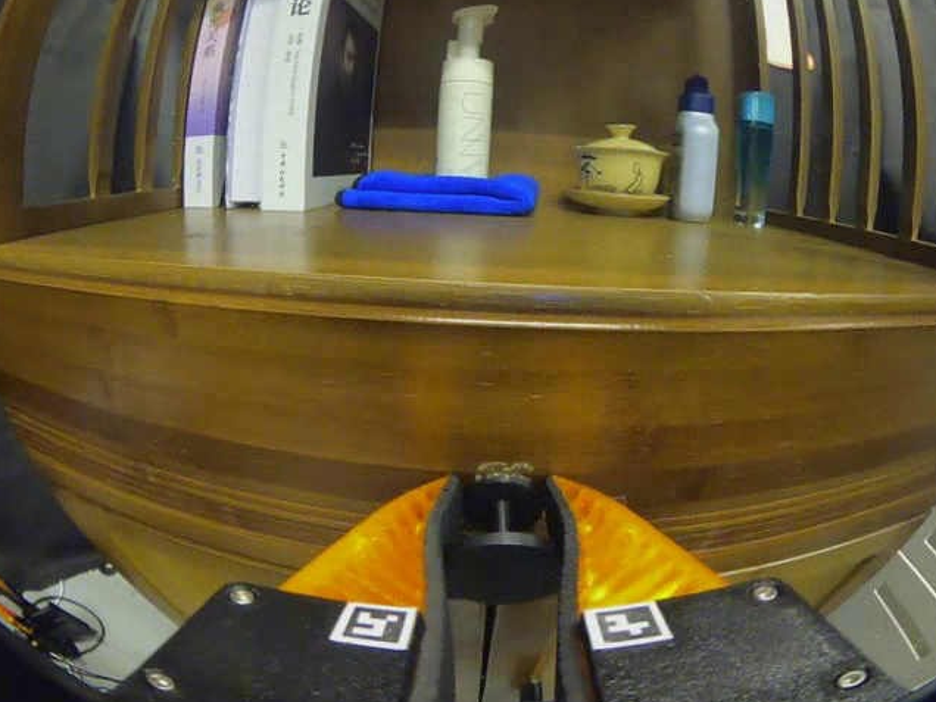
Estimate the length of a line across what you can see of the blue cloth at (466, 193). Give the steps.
Physical size: about 13.8 cm
Edge pixels: (343, 190), (538, 195)
Apparent size = sqrt((538 - 343)^2 + (195 - 190)^2) = 195 px
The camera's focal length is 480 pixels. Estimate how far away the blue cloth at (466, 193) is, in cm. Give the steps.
Depth = focal length * physical size / apparent size = 480 * 13.8 / 195 = 34.0 cm
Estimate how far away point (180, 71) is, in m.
0.281
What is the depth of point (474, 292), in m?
0.135
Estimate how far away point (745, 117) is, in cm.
37.8
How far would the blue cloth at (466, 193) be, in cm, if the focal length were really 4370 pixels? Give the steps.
Depth = focal length * physical size / apparent size = 4370 * 13.8 / 195 = 309.3 cm
